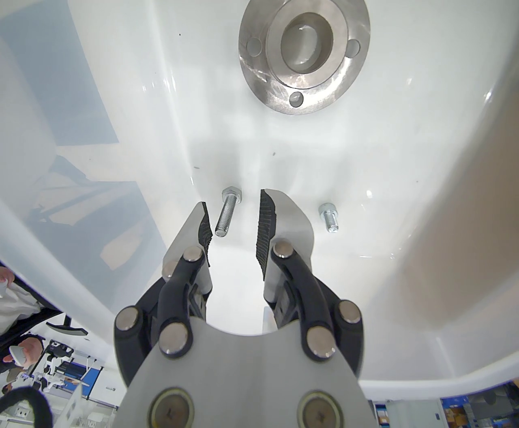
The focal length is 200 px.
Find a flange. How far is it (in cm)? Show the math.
Position in the image: (260, 60)
Opposite edges: (239, 57), (365, 57)
Apparent span = 365 - 239 = 126 px
True span ~ 5.7 cm
Distance = focal length * true span / apparent span = 200 * 5.7 / 126 = 9.0 cm
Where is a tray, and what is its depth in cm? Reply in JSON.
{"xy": [406, 182], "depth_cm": 12.1}
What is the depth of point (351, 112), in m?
0.10
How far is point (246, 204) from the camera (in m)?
0.15
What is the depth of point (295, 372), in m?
0.05
